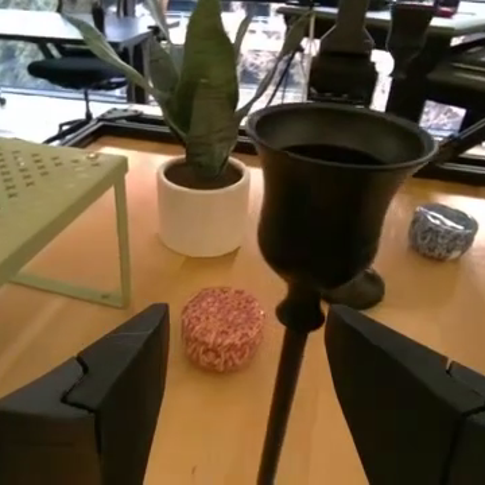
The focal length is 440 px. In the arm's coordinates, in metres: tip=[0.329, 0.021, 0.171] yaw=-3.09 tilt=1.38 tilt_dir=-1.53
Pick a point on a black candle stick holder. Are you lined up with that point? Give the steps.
Black candle stick holder: at (317, 222)
Where the gripper would land if lowered straight down: (246, 323)
Error right in the picture ≈ 0.009 m
Error up in the picture ≈ -0.009 m (measured parallel to the ground, though from here the point appears above the landing spot)
Picture right, in the arm's axes = (cos(yaw), sin(yaw)) = (cos(-3.09), sin(-3.09)) = (-0.999, -0.052)
Picture up, in the arm's axes = (-sin(yaw), cos(yaw)) = (0.052, -0.999)
Move = error right * picture right + error up * picture up = 0.009 * (-0.999, -0.052) + (-0.009) * (0.052, -0.999) = (-0.009, 0.009) m
New position = tip + move = (0.329, 0.021) + (-0.009, 0.009) = (0.320, 0.030) m
Length of the move = sqrt((-0.009)^2 + 0.009^2) = 0.013 m
Lined up (within 0.02 m)? 0.013 < 0.02, so yes
